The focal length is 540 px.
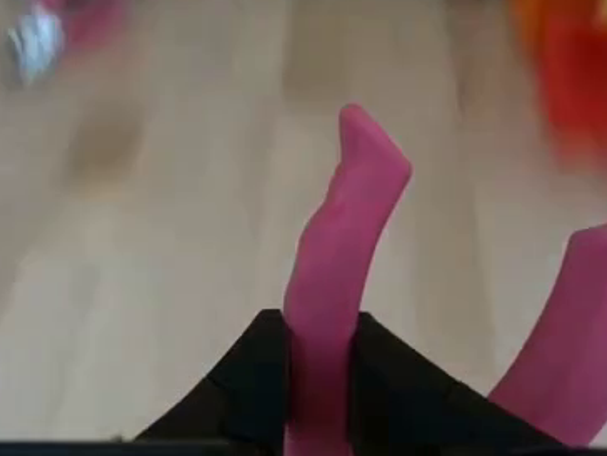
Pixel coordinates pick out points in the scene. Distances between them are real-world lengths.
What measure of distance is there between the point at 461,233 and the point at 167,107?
22.6cm

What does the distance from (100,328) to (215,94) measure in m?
0.201

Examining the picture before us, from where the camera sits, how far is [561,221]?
1.224 feet

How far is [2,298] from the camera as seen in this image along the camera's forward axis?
296 millimetres

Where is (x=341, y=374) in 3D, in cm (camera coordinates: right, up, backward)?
(0.6, -2.6, -9.5)

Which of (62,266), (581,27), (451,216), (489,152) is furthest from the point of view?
(581,27)

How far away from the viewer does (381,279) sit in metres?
0.331

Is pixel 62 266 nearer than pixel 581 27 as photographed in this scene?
Yes

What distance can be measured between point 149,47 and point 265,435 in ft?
1.401

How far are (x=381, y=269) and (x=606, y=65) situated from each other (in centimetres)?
28.4

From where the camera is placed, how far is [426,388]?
0.074 m

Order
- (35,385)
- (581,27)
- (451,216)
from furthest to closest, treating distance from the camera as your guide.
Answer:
(581,27)
(451,216)
(35,385)

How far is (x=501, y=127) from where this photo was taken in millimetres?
419

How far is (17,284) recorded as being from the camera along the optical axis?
0.990 ft

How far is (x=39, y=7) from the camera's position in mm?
412

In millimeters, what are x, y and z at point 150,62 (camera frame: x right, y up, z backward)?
(-122, 131, -423)

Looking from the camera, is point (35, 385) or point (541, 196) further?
point (541, 196)

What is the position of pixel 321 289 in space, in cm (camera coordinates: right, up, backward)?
(0.3, -1.1, -9.7)

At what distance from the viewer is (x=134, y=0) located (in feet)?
1.531

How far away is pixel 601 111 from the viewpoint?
38.8 centimetres

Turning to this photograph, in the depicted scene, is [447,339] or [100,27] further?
[100,27]

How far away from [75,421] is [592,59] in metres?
0.466

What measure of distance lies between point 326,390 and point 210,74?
36.8 cm
